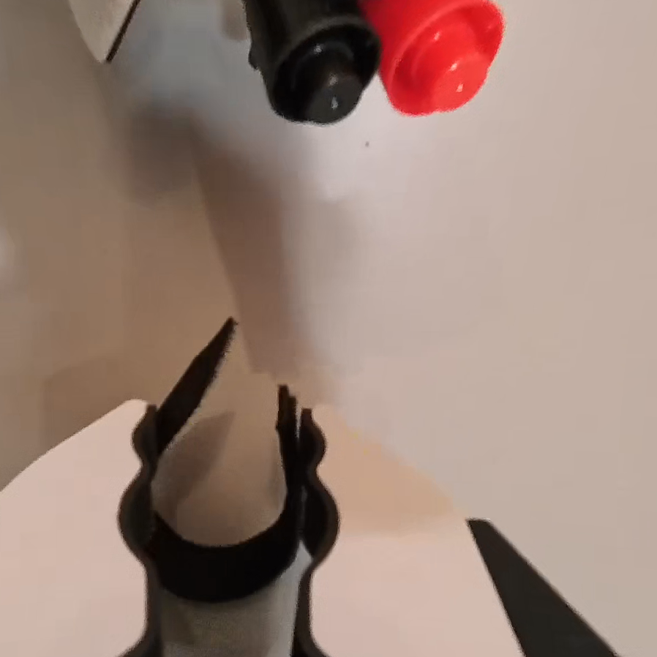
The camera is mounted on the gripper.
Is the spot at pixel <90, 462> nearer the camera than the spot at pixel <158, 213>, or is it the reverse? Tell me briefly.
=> the spot at pixel <90, 462>
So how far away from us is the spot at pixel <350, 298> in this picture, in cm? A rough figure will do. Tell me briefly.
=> Approximately 19 cm.
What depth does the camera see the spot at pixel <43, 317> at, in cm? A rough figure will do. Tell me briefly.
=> 17 cm from the camera.
